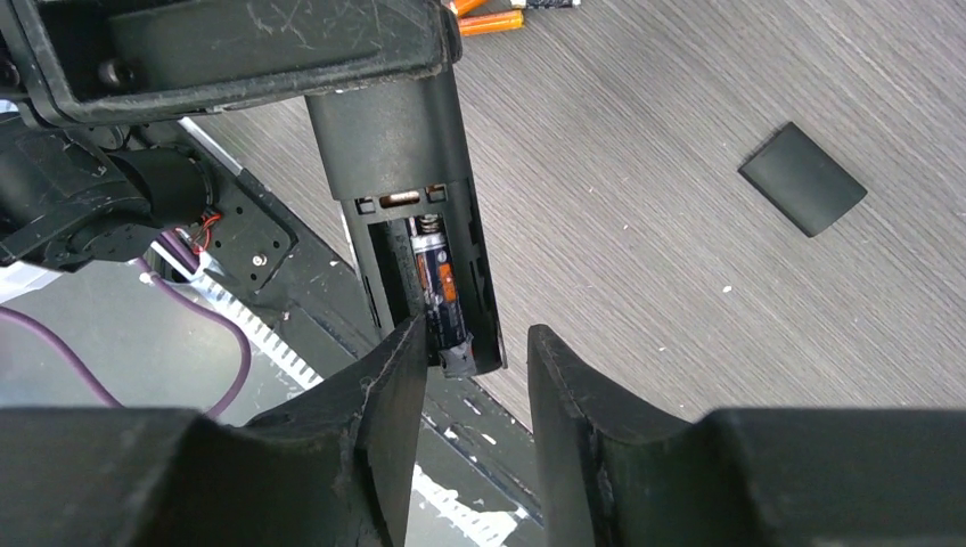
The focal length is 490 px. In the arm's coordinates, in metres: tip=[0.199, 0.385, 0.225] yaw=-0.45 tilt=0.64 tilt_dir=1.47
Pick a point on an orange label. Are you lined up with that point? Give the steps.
Orange label: at (444, 267)
Spot straight below the gripper: (475, 330)
Offset right in the image: about -0.008 m
Offset up in the image: about 0.021 m
Image right, in the arm's axes = (cos(yaw), sin(yaw)) = (cos(-0.45), sin(-0.45)) = (0.900, -0.435)
Image up, in the arm's axes = (-sin(yaw), cos(yaw)) = (0.435, 0.900)
Move = offset right * image right + offset up * image up = -0.008 * (0.900, -0.435) + 0.021 * (0.435, 0.900) = (0.002, 0.022) m
Target = tip + move = (0.199, 0.385) + (0.002, 0.022) = (0.201, 0.407) m
Length of the move = sqrt(0.002^2 + 0.022^2) = 0.022 m
Lined up (within 0.02 m)? 0.022 >= 0.02, so no
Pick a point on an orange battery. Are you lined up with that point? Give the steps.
Orange battery: at (481, 23)
Spot straight below the gripper: (475, 330)
Offset right in the image: about -0.050 m
Offset up in the image: about 0.122 m
Image right, in the arm's axes = (cos(yaw), sin(yaw)) = (cos(-0.45), sin(-0.45)) = (0.900, -0.435)
Image up, in the arm's axes = (-sin(yaw), cos(yaw)) = (0.435, 0.900)
Move = offset right * image right + offset up * image up = -0.050 * (0.900, -0.435) + 0.122 * (0.435, 0.900) = (0.008, 0.132) m
Target = tip + move = (0.199, 0.385) + (0.008, 0.132) = (0.207, 0.517) m
Length of the move = sqrt(0.008^2 + 0.132^2) = 0.132 m
Lined up (within 0.02 m)? 0.132 >= 0.02, so no
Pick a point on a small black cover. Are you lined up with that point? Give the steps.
Small black cover: at (807, 185)
Spot straight below the gripper: (475, 330)
Offset right in the image: about 0.150 m
Offset up in the image: about 0.027 m
Image right, in the arm's axes = (cos(yaw), sin(yaw)) = (cos(-0.45), sin(-0.45)) = (0.900, -0.435)
Image up, in the arm's axes = (-sin(yaw), cos(yaw)) = (0.435, 0.900)
Move = offset right * image right + offset up * image up = 0.150 * (0.900, -0.435) + 0.027 * (0.435, 0.900) = (0.147, -0.041) m
Target = tip + move = (0.199, 0.385) + (0.147, -0.041) = (0.346, 0.344) m
Length of the move = sqrt(0.147^2 + (-0.041)^2) = 0.153 m
Lined up (within 0.02 m)? 0.153 >= 0.02, so no
